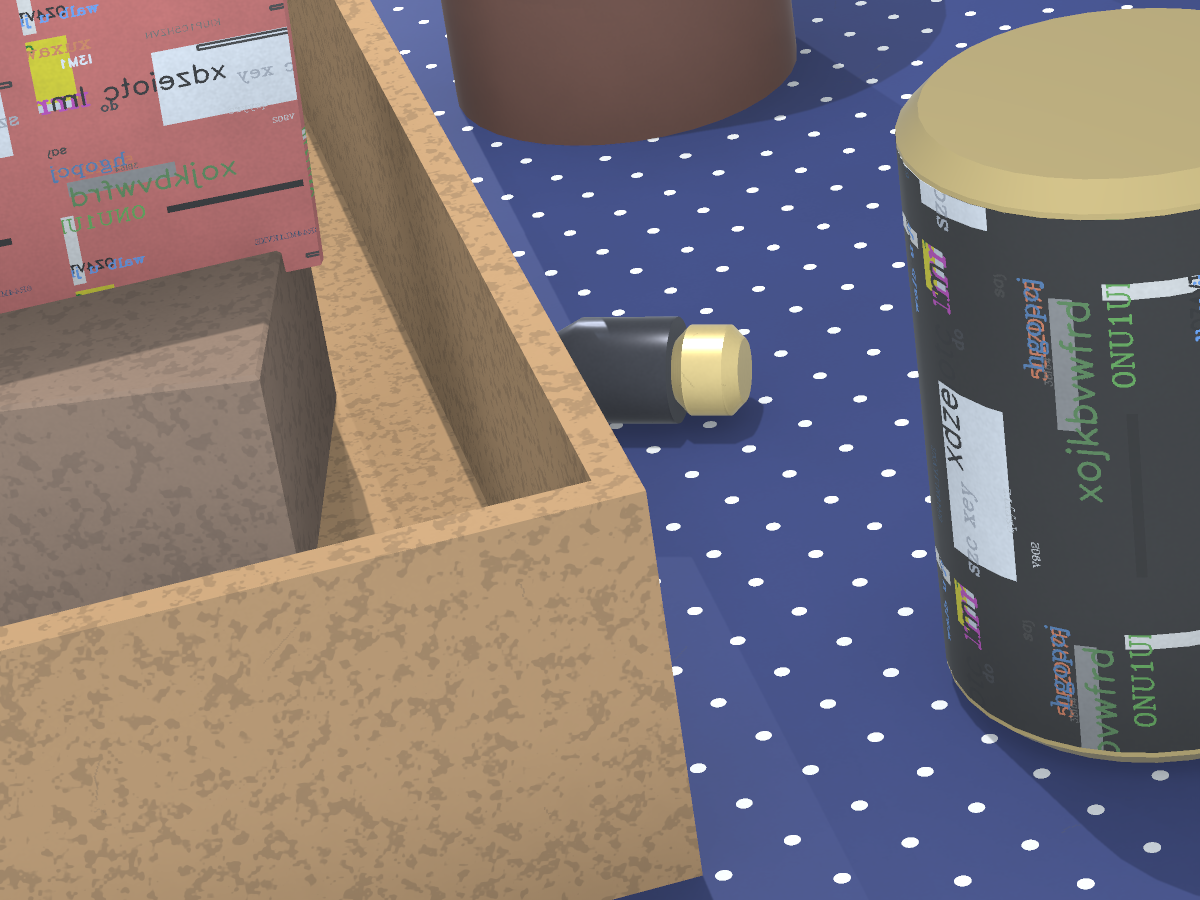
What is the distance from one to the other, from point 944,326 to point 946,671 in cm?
8.2

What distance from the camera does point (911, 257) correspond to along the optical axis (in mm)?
542

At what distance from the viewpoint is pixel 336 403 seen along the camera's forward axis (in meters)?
0.705

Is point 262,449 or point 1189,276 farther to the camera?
point 262,449

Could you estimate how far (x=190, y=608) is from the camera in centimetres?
50.2

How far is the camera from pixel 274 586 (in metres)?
0.504

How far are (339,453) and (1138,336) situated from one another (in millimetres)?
221

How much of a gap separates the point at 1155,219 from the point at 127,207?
220 mm

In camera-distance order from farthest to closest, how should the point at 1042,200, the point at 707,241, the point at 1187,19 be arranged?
the point at 707,241, the point at 1187,19, the point at 1042,200

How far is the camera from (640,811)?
541 mm

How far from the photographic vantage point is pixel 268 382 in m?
0.616

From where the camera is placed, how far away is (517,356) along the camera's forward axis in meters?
0.566

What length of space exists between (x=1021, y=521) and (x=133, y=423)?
0.171 m

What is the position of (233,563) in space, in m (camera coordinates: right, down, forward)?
(-0.069, 0.022, 0.625)

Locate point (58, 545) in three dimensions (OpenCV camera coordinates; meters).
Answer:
(-0.102, 0.018, 0.623)

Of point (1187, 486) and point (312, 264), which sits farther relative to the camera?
point (312, 264)

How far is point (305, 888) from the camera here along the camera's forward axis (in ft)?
1.742
